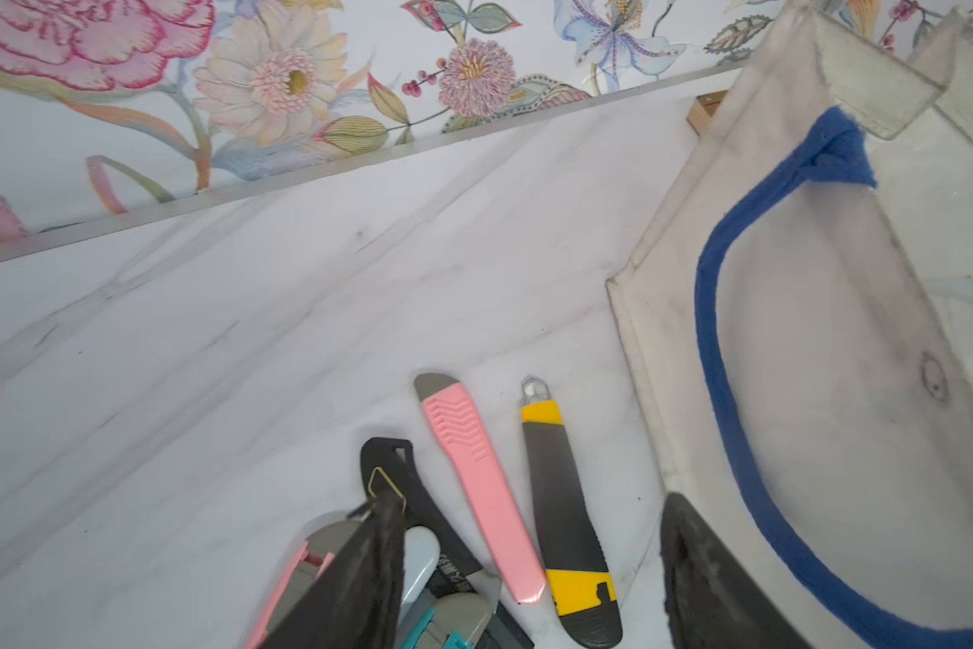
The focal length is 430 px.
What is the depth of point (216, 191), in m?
0.43
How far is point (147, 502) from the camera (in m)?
0.28
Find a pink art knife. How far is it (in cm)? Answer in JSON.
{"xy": [448, 406], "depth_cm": 31.9}
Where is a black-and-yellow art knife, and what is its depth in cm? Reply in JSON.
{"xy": [577, 572], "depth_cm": 27.4}
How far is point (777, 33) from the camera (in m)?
0.19
